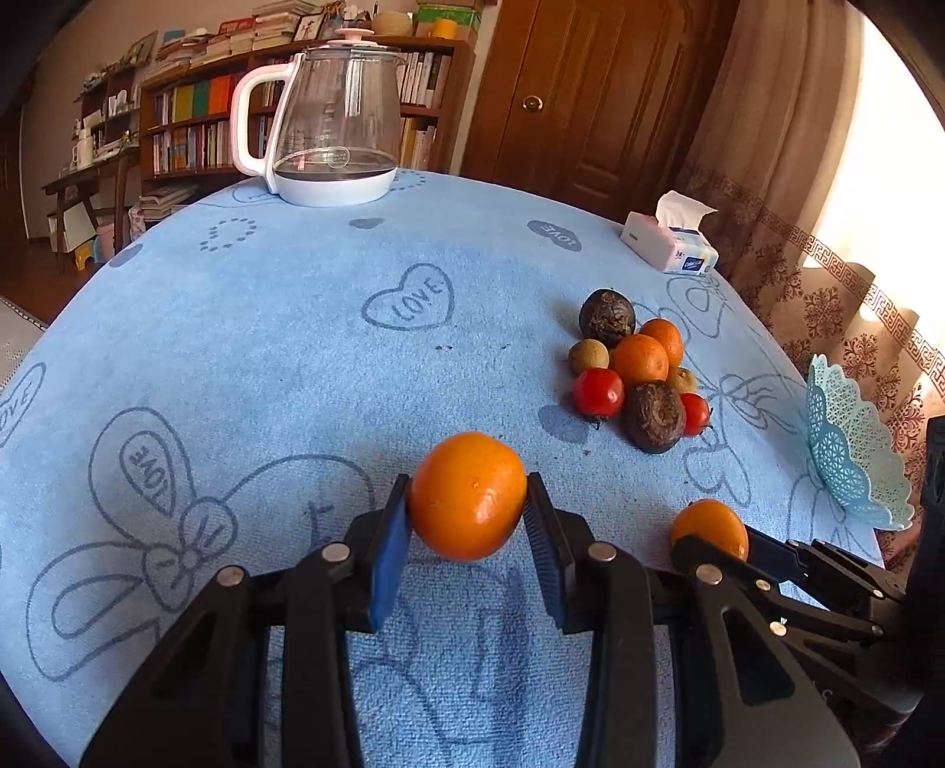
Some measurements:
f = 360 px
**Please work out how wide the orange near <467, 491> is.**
About 3.3 centimetres across.

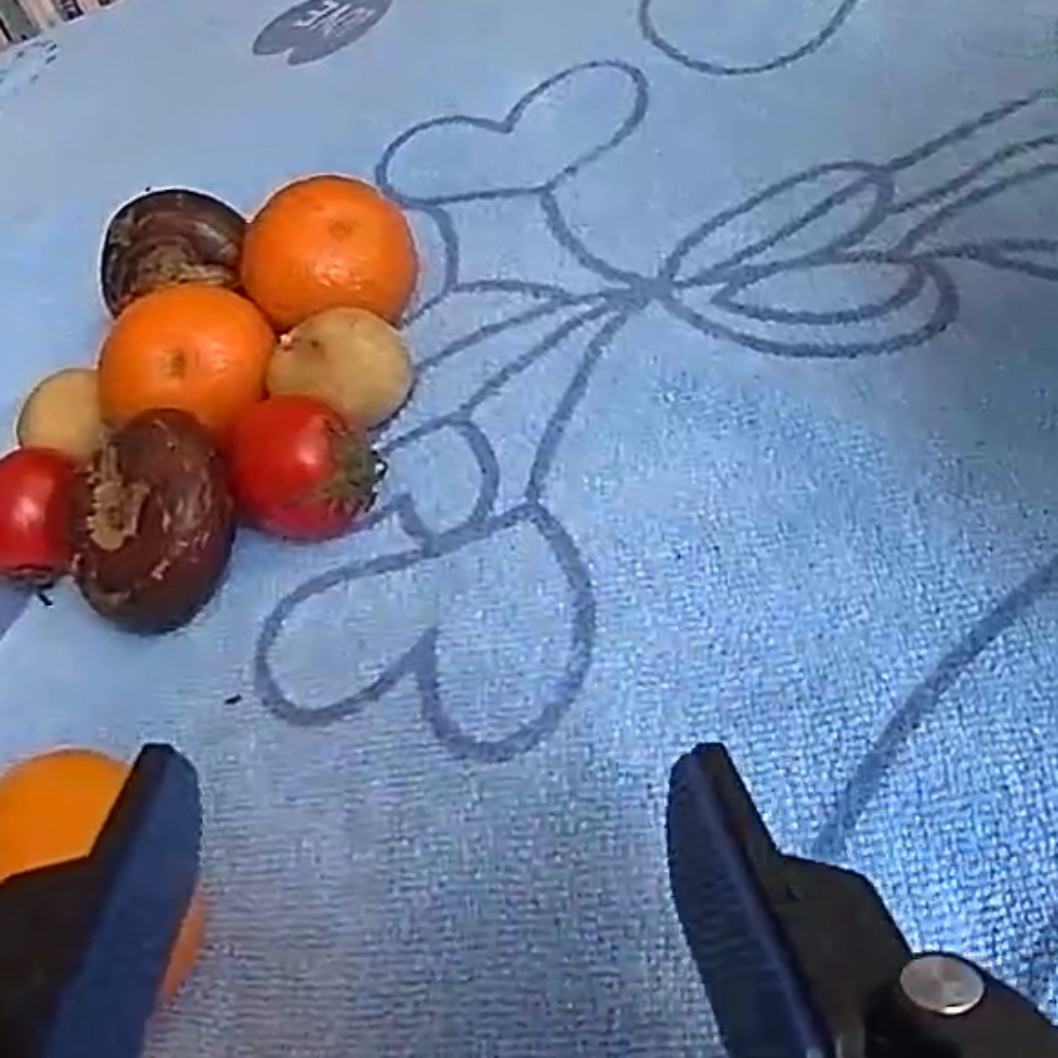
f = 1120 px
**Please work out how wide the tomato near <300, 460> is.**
About 2.7 centimetres across.

